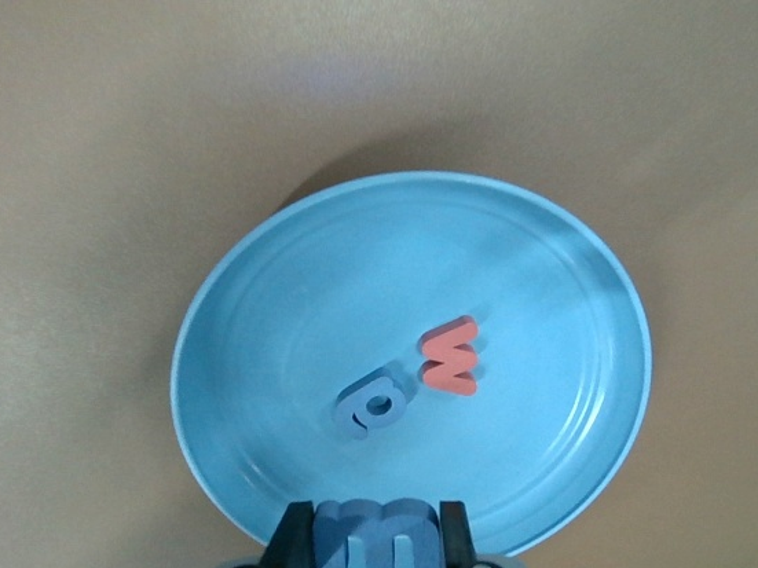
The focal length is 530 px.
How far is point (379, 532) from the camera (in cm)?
14.3
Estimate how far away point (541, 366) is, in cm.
23.8
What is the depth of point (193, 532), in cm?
26.9
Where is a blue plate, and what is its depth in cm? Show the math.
Location: (328, 296)
Edge pixels: (177, 349), (650, 371)
Size in the image = √((650 − 177)² + (371 − 349)²) = 474 px
True size ≈ 18.8 cm
Depth = focal length × true size / size in the image = 530 × 18.8 / 474 = 21.0 cm
